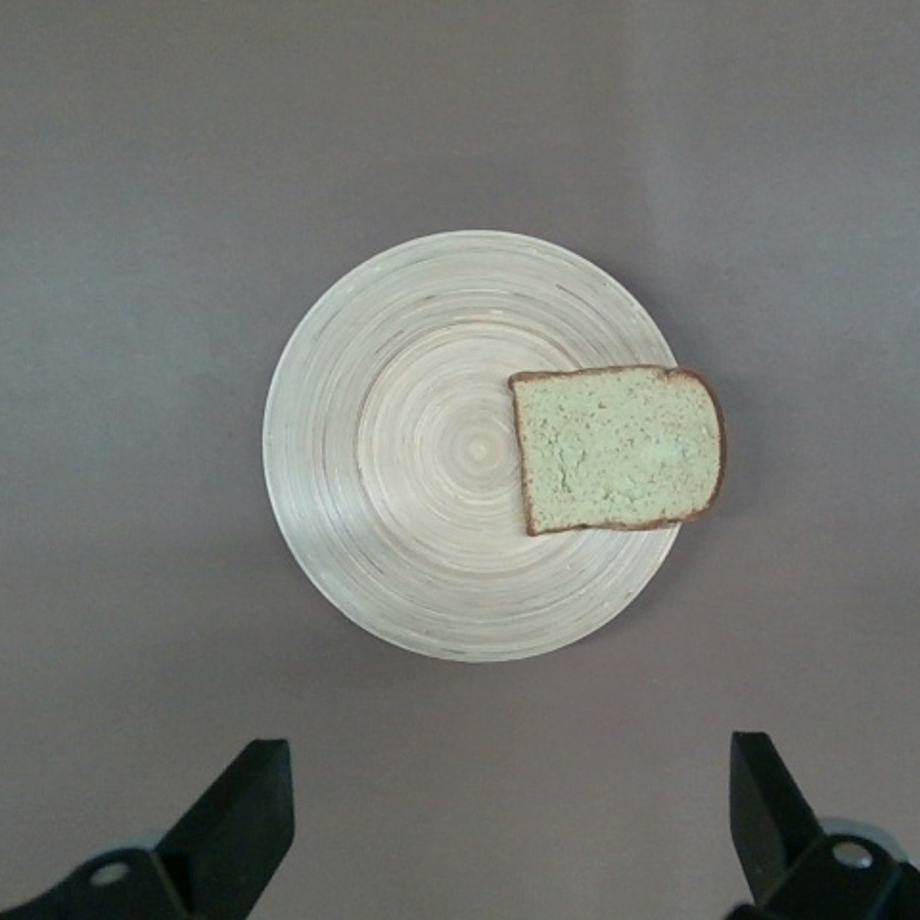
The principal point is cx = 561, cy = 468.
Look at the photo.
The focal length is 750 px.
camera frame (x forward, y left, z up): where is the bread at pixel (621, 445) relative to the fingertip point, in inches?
(13.2, -2.0, 3.1)
